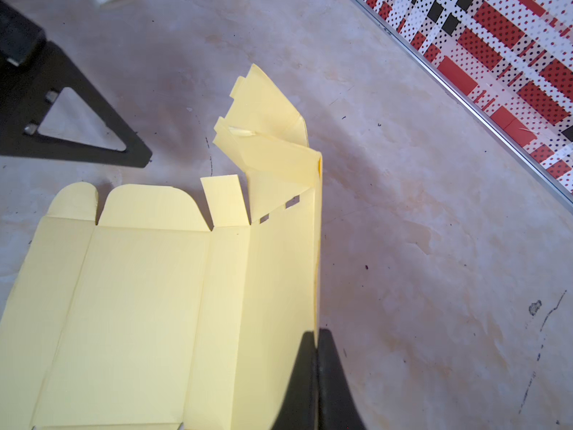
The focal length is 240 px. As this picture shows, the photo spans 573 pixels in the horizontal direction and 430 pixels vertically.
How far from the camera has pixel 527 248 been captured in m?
0.262

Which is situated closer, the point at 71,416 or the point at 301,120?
the point at 301,120

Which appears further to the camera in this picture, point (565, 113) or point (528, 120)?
point (528, 120)

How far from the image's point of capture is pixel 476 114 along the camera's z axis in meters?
0.341

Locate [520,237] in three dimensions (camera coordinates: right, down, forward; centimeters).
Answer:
(28.5, 2.6, 26.6)

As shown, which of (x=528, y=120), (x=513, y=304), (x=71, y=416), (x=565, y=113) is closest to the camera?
(x=71, y=416)

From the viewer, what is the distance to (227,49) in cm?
32.7

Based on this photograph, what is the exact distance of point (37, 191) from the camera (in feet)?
0.827

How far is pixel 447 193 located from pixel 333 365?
28.3cm

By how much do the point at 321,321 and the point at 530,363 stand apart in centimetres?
21.8

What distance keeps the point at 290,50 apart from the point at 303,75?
4.4cm

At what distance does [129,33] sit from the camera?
1.060 ft

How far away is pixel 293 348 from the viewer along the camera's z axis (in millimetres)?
129

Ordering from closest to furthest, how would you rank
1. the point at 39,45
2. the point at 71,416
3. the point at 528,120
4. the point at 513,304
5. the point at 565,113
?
the point at 39,45 < the point at 71,416 < the point at 513,304 < the point at 565,113 < the point at 528,120

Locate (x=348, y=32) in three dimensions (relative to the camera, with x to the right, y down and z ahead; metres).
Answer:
(0.096, -0.262, 0.357)

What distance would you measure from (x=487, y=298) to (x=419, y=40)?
0.387 metres

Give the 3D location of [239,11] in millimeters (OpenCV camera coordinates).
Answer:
(-66, -275, 353)

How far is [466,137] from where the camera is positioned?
0.309 meters

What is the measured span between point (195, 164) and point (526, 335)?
0.388 metres

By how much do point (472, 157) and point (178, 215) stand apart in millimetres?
359

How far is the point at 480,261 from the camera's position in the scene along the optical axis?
10.00 inches

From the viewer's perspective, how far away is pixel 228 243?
0.229 meters

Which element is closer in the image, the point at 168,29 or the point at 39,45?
the point at 39,45
